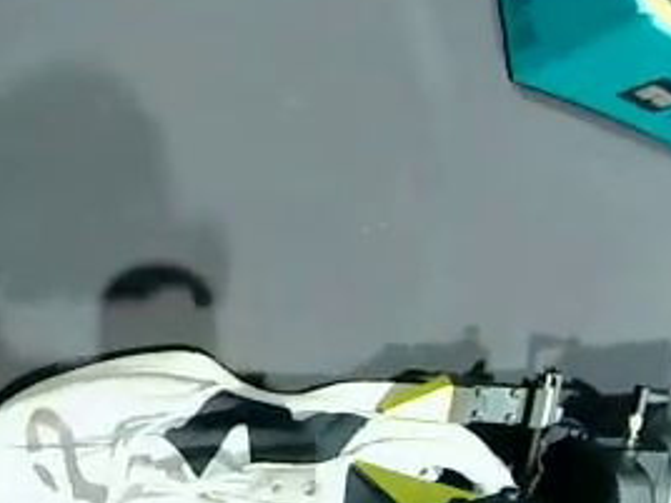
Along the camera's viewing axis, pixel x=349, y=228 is 33.1 cm out.
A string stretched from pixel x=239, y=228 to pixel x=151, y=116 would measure 8.5 cm.
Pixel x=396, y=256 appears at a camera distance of 34.2 cm.
